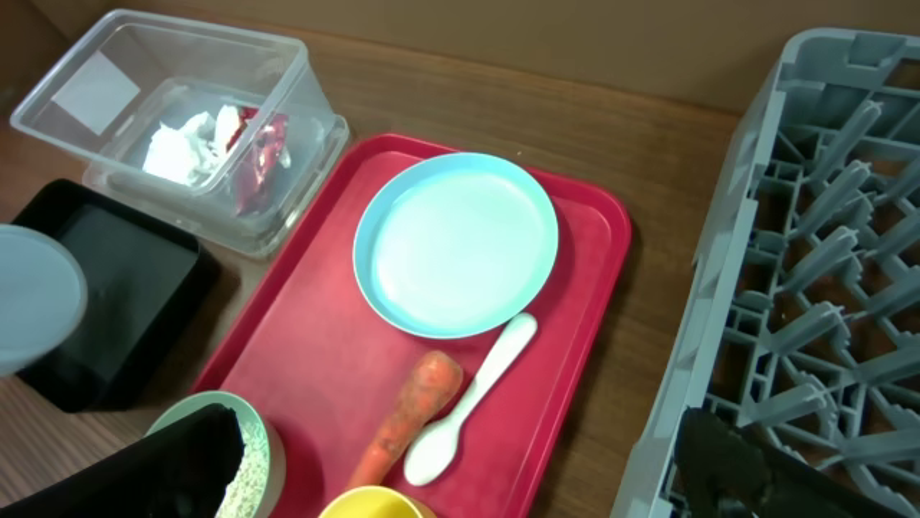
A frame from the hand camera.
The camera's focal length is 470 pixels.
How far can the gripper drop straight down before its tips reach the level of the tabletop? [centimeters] I'd estimate 27.9 centimetres.
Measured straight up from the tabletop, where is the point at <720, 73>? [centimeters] Its height is 4.1 centimetres.
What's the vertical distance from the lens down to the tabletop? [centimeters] It's 37.7 centimetres up.
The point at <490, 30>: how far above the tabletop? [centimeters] Its height is 4.6 centimetres.
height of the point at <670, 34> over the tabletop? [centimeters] Its height is 7.4 centimetres.
